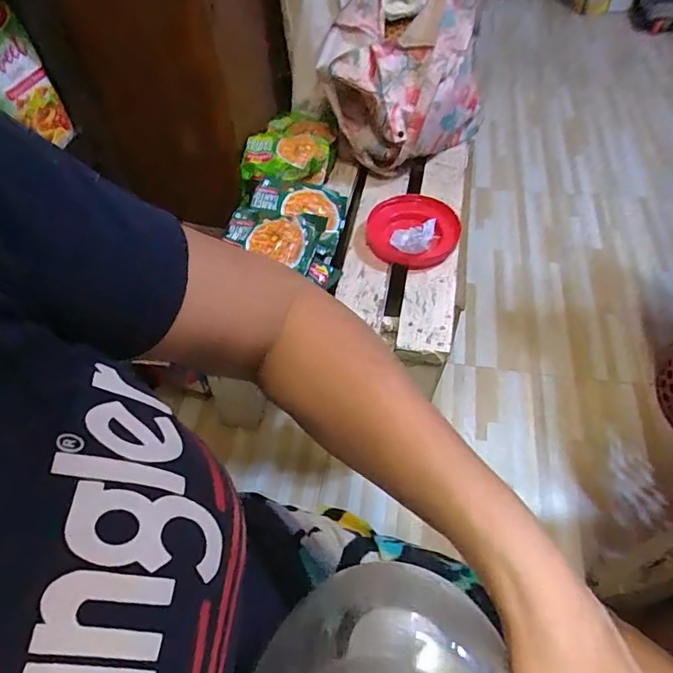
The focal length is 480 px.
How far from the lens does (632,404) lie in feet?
3.06

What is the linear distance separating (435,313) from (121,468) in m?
0.56

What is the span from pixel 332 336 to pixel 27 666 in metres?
0.19

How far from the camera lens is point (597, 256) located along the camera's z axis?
1167 millimetres

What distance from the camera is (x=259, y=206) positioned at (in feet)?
2.42

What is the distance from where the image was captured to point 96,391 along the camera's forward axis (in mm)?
183

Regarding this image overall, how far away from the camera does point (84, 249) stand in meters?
0.19

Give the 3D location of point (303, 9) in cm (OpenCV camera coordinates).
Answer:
(-5.5, -55.3, 81.6)

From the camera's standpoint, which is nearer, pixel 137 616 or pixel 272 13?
pixel 137 616

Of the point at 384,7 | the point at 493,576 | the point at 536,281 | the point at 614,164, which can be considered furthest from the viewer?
the point at 614,164

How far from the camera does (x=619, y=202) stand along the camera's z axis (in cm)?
125.5

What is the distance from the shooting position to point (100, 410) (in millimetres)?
179

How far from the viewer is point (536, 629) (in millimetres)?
194

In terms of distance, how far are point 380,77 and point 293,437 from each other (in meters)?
0.64

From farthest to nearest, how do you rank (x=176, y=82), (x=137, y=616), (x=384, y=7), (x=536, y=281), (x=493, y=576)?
(x=536, y=281) → (x=384, y=7) → (x=176, y=82) → (x=493, y=576) → (x=137, y=616)

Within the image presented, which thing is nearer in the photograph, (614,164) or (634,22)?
(614,164)

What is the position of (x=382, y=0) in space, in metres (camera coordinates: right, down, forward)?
(0.077, -0.559, 0.803)

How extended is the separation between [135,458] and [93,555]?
1.32 inches

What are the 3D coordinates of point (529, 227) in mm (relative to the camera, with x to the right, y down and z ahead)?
(495, -280, 1240)

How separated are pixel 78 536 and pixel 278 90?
956 millimetres

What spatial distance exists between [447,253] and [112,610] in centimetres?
65.4

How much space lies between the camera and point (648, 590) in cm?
57.5
